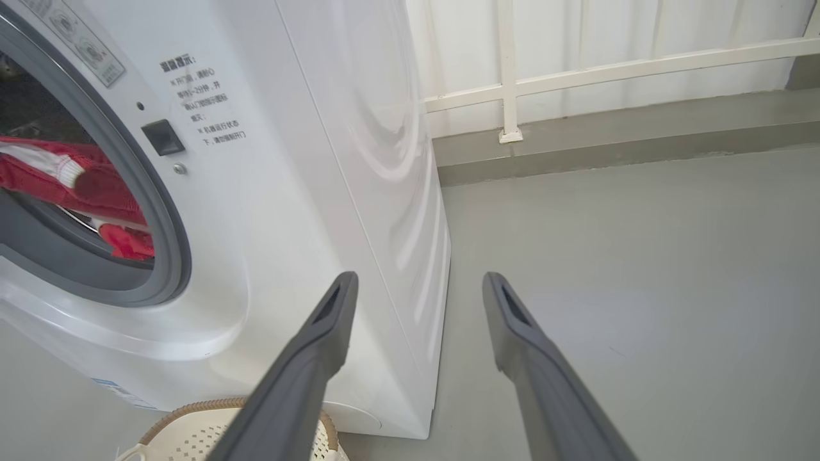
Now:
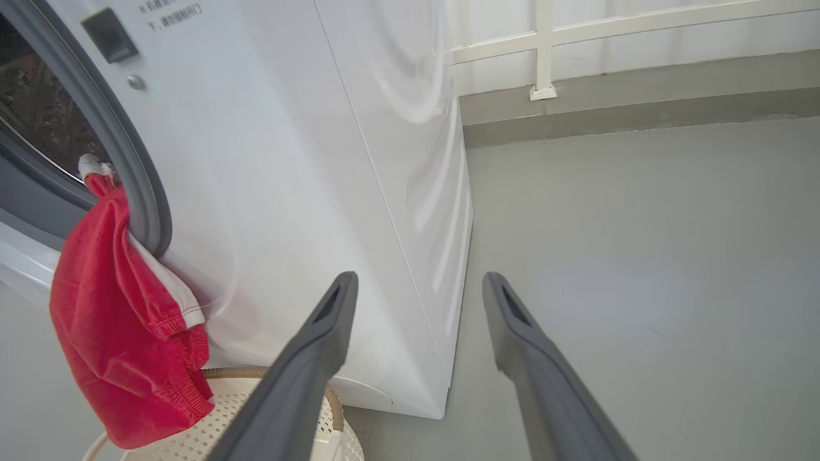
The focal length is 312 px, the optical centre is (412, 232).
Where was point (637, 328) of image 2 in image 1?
[597, 348]
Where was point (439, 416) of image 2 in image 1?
[425, 436]
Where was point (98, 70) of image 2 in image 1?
[148, 158]
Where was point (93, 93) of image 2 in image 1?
[142, 174]
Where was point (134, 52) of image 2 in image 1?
[182, 149]
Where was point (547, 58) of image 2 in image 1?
[512, 107]
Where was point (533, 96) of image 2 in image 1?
[502, 139]
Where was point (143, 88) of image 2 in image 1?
[186, 173]
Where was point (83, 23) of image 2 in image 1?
[143, 128]
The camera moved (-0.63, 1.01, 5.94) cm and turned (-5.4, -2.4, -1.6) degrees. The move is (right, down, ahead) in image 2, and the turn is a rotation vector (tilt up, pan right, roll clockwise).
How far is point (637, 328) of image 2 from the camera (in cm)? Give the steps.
Match in image 1: (597, 348)
Lens distortion: small
With the camera's turn undone = (597, 348) rotated by (5.4, 2.4, 1.6) degrees = (606, 323)
Parallax in x = 606 - 637 = -31 px
Pixels from centre = 606 - 412 = 194 px
Depth = (focal length * move right - pixels from centre * move ahead) / parallax = (312 * (-0.63) - 194 * 5.94) / (-31) = (-196.56 - 1152.36) / (-31) = -1348.92 / (-31) = 43.5 cm
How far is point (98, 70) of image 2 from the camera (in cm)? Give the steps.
Match in image 1: (148, 158)
Lens distortion: too large to triangulate
Estimated depth ~ 16.5 cm
